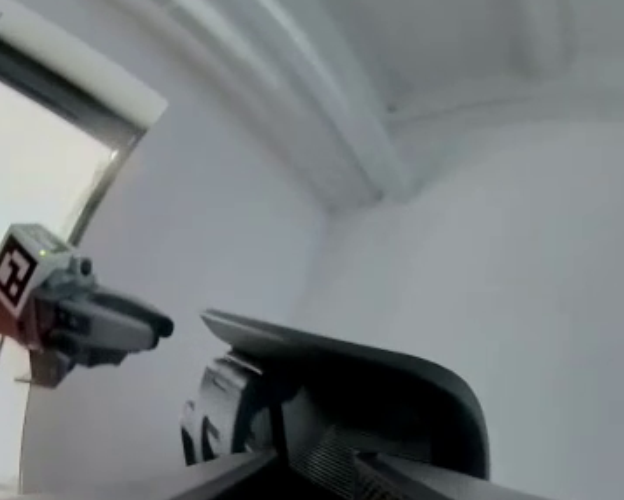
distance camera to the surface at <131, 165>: 90 centimetres
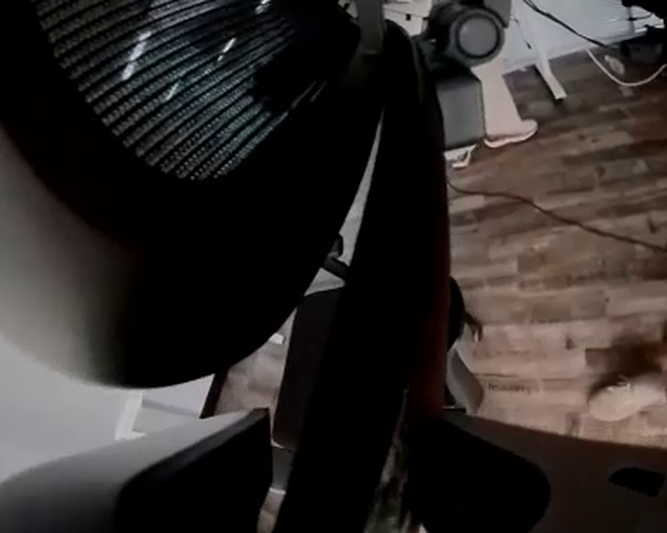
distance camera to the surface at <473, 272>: 106 centimetres
